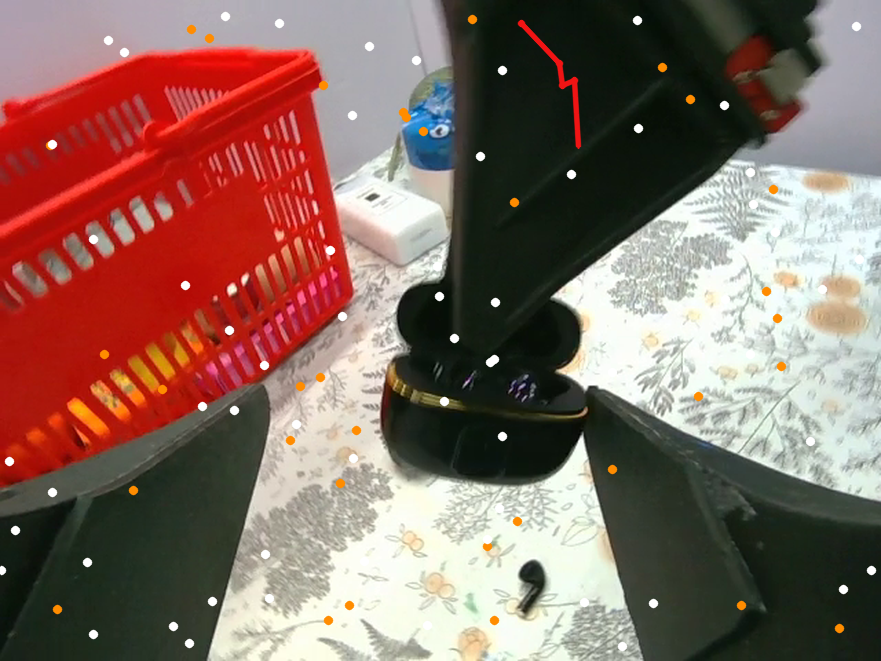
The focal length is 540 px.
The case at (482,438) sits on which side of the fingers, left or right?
Right
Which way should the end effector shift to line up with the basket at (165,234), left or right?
Left
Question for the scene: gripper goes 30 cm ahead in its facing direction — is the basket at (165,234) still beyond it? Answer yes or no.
No
